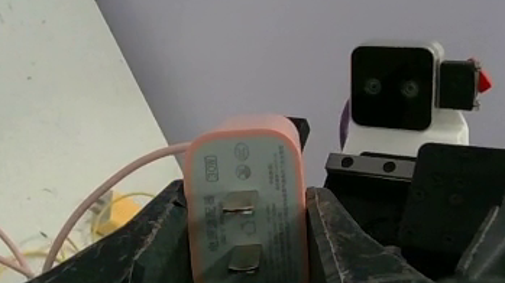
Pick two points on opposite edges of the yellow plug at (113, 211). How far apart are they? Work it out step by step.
Real size ≈ 5.4 cm
Edge pixels: (92, 232), (130, 195)
Apparent size = √((130 - 92)² + (232 - 195)²) = 53 px
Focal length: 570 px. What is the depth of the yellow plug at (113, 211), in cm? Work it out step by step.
Distance = focal length · real size / apparent size = 570 · 5.4 / 53 = 58.1 cm
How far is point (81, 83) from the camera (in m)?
0.647
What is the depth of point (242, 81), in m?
0.763
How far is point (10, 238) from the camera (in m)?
0.469
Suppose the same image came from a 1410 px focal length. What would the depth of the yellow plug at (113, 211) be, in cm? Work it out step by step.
Distance = focal length · real size / apparent size = 1410 · 5.4 / 53 = 143.7 cm
